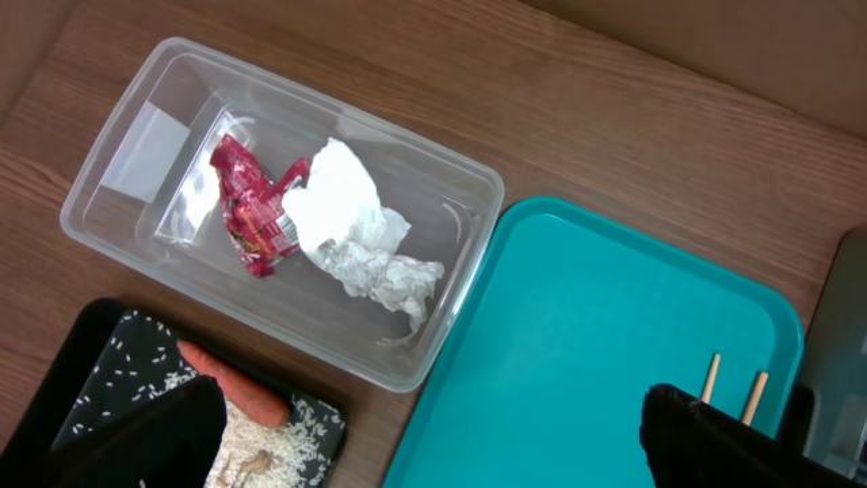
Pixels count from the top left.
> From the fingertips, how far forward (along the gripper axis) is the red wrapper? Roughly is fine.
12 inches
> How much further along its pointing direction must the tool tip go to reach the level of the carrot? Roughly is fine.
9 inches
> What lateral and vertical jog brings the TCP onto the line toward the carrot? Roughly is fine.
Left by 6 inches, down by 9 inches
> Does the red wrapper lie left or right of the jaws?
Left
